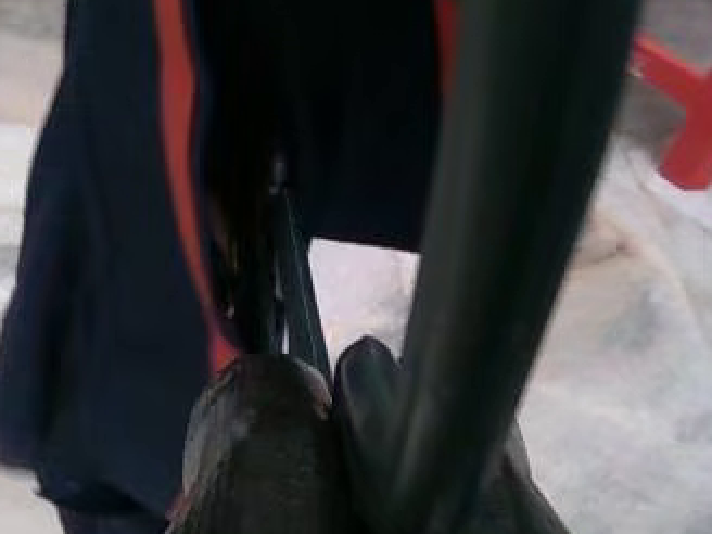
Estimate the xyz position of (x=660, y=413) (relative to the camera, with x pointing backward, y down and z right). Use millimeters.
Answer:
(-918, 152, 312)

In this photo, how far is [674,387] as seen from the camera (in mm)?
936

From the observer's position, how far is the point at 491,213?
64 mm

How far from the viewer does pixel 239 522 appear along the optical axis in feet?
0.20

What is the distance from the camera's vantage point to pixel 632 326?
0.96 meters

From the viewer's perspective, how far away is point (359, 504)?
0.219 feet

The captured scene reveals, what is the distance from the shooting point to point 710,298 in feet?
3.28

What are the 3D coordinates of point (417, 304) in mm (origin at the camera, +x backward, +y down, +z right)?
(-65, 3, 4)

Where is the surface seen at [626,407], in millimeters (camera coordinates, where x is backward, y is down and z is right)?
(-916, 146, 276)

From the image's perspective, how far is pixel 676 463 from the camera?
892mm

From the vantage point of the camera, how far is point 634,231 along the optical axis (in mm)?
1032

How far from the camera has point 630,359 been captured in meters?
0.94

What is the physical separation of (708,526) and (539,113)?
35.80 inches

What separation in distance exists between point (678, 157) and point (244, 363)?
3.480 feet
